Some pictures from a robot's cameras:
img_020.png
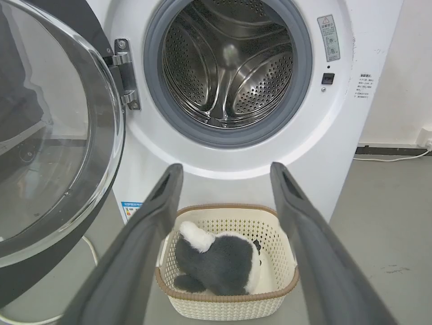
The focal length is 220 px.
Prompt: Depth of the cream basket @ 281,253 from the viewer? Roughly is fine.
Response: About 20 in

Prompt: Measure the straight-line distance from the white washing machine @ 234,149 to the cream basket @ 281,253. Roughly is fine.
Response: About 11 in

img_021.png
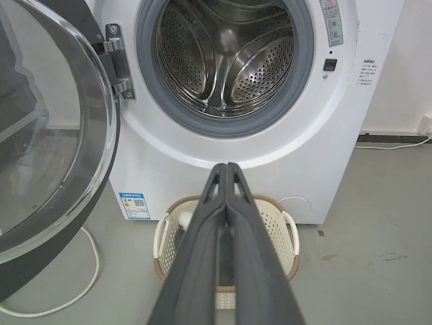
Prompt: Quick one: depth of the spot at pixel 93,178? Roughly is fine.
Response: About 12 in

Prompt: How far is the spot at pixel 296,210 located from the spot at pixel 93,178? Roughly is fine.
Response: About 20 in

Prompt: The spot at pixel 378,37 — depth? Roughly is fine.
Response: About 14 in

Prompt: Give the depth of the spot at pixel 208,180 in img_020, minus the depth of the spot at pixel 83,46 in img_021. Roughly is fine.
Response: 12 in

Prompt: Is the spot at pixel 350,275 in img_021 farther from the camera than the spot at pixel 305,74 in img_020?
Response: Yep

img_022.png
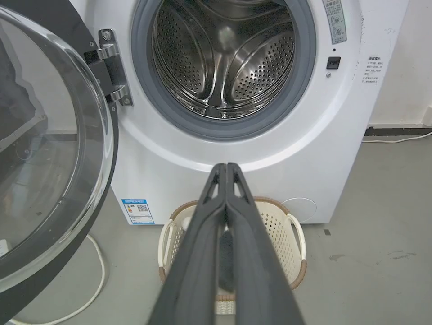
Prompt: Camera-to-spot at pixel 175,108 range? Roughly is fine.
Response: About 19 in

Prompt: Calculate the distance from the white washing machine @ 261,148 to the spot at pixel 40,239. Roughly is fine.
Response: About 16 in

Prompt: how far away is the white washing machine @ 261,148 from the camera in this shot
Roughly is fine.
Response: About 20 in

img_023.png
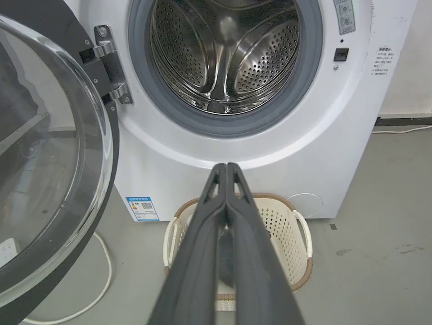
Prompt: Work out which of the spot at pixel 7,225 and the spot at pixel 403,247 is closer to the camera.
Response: The spot at pixel 7,225

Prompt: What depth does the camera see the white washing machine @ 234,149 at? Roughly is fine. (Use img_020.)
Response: About 21 in

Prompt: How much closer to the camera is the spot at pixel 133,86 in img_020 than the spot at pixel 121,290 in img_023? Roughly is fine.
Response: 4 in

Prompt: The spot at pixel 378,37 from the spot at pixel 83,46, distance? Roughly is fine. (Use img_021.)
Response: About 18 in

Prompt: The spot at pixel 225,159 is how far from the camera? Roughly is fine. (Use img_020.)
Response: About 21 in

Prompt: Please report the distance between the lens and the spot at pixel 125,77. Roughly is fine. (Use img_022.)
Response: About 17 in

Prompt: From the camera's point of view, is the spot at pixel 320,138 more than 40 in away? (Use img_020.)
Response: Nope

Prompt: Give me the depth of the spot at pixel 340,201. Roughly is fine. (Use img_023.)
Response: About 22 in

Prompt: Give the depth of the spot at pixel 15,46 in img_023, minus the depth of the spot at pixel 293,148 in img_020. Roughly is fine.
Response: -11 in

